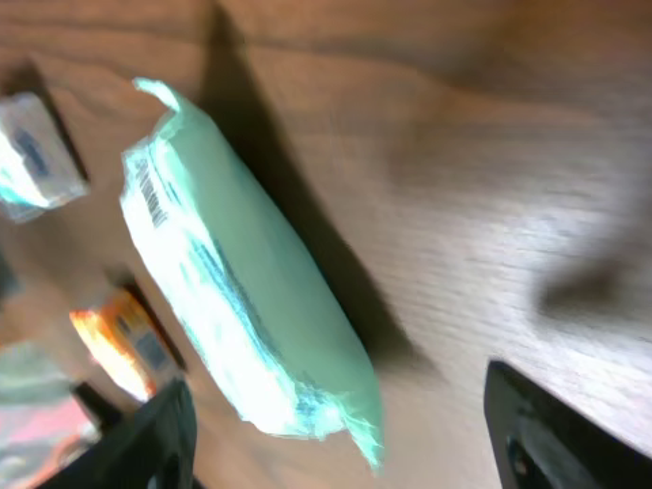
Q1. Estimate the distance from the camera to the surface at (53, 112). Answer in centimetres. Roughly is fine. Reply in plain English.
A1. I'd estimate 23 cm.

Q2. Estimate the distance from the camera to the surface at (347, 27). Answer in centimetres. Roughly is fine. Reply in plain English.
A2. I'd estimate 10 cm.

Q3. Estimate the distance from the camera to the surface at (230, 469). Answer in centimetres. Roughly is fine. Reply in plain English.
A3. I'd estimate 34 cm.

Q4. Estimate the distance from the camera to the surface at (196, 63). Answer in centimetres. Roughly is fine. Reply in plain English.
A4. I'd estimate 13 cm.

